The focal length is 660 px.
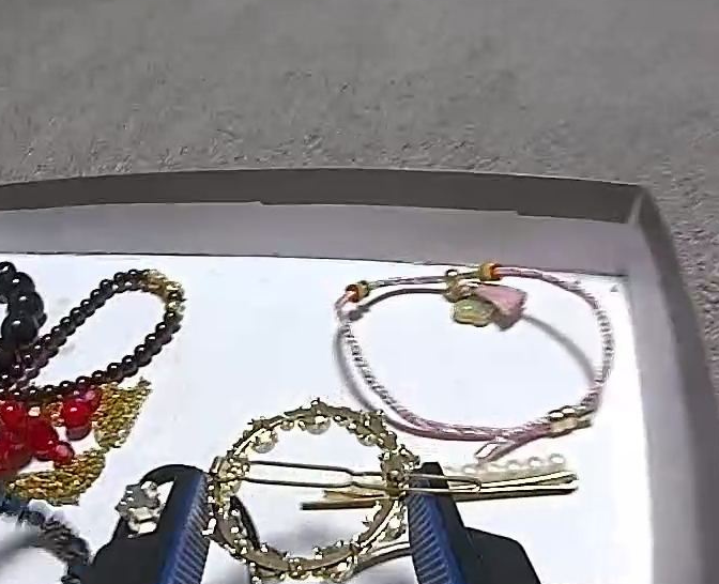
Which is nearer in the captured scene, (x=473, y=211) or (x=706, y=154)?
(x=473, y=211)

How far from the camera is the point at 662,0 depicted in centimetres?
51.8

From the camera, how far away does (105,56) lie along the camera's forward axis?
480mm

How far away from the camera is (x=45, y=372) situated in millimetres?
205

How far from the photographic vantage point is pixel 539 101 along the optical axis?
1.142 ft

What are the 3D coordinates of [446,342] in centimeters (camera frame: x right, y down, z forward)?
(2.7, 1.5, 19.9)

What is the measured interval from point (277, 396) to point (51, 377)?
0.08m

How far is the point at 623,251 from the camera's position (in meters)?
0.21

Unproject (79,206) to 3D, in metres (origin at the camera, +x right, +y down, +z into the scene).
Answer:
(-0.112, -0.035, 0.247)

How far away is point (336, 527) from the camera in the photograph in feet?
0.50

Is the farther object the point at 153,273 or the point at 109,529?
the point at 153,273

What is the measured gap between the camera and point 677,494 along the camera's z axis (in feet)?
0.43

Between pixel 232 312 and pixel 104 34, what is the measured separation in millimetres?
438

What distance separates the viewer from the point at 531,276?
0.20 m

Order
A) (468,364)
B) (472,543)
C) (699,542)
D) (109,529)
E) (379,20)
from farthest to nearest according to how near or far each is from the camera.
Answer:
(379,20), (468,364), (109,529), (699,542), (472,543)

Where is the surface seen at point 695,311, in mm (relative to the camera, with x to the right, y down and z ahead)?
(83, 4, 147)

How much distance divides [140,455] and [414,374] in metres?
0.08

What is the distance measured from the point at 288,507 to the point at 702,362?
0.11 metres

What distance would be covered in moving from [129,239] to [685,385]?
204 millimetres

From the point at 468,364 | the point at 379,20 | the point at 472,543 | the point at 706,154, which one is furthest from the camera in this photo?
the point at 379,20

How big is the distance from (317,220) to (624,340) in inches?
4.35

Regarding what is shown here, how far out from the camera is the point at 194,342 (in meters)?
0.21

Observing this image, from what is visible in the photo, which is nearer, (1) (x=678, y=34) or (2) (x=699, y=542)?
(2) (x=699, y=542)
